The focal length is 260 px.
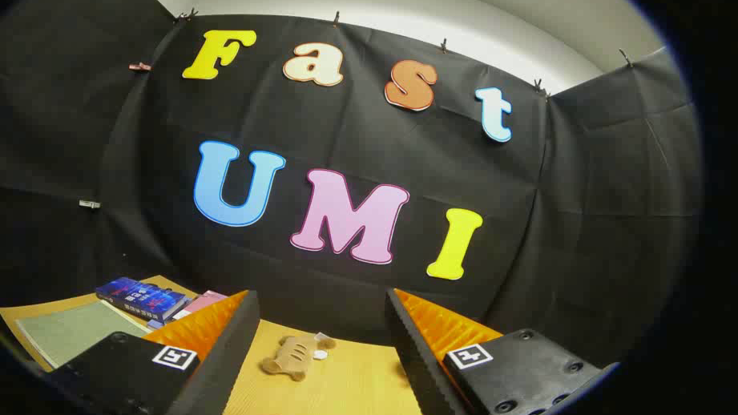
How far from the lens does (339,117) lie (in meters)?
0.895

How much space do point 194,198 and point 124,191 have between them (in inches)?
16.64

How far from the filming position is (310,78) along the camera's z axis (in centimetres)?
88.6

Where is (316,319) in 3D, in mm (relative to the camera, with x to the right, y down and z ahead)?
(-180, 483, 888)

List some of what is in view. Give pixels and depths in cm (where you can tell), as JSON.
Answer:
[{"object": "table", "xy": [344, 392]}, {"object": "plush toy", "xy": [292, 355], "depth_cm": 55.7}]

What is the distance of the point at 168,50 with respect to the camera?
0.810 m

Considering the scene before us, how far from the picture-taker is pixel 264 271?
0.869 meters

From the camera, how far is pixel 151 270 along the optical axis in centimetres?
85.2

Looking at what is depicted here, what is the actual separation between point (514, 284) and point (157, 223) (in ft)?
4.955

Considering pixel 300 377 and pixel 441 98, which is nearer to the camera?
pixel 300 377

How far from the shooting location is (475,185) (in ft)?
3.131

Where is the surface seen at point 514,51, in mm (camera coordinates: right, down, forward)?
(904, -986, 1093)

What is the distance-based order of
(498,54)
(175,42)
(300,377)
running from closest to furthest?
1. (300,377)
2. (175,42)
3. (498,54)

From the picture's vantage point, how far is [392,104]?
0.921 m

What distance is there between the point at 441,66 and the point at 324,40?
0.527 metres

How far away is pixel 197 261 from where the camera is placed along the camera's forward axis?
84.8 centimetres

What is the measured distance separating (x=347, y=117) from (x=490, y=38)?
1.097 m

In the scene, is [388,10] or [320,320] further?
[388,10]
